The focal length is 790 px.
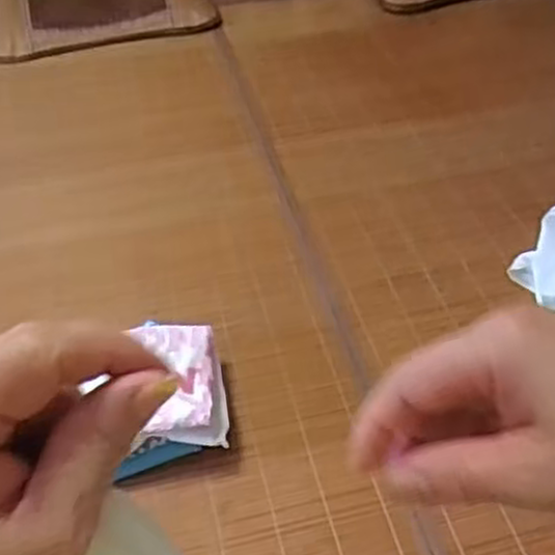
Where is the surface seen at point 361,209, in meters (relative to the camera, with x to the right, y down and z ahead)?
(0.132, -0.107, 1.244)

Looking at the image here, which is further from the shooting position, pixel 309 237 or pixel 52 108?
pixel 52 108

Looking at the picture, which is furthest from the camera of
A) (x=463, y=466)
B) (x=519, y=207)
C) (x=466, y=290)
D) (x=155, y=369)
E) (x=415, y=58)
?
(x=415, y=58)

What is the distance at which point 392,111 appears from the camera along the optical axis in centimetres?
143.6

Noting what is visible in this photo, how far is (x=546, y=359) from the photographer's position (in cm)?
24.6

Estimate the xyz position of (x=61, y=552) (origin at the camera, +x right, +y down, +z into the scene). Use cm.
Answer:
(-5.5, 7.0, 20.2)

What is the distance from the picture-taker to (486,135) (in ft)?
4.38

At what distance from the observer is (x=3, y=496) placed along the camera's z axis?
20.0cm

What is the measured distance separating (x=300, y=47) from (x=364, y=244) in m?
0.64

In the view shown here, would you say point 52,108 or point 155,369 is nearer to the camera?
point 155,369

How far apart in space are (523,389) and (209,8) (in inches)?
62.51

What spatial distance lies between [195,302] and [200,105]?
0.51m

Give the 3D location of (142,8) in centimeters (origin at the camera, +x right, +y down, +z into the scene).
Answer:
(-28.1, -56.1, 170.0)

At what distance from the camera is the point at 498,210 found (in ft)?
3.97

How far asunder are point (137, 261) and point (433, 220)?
44.7 cm

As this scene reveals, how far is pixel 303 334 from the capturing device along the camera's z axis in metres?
1.05

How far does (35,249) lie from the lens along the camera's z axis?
120.6cm

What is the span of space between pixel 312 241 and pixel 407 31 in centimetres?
67.6

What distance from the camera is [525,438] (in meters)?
0.25

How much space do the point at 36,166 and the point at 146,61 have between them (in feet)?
1.17

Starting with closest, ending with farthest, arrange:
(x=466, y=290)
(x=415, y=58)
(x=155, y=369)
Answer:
1. (x=155, y=369)
2. (x=466, y=290)
3. (x=415, y=58)

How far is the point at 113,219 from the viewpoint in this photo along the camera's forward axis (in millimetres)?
1237
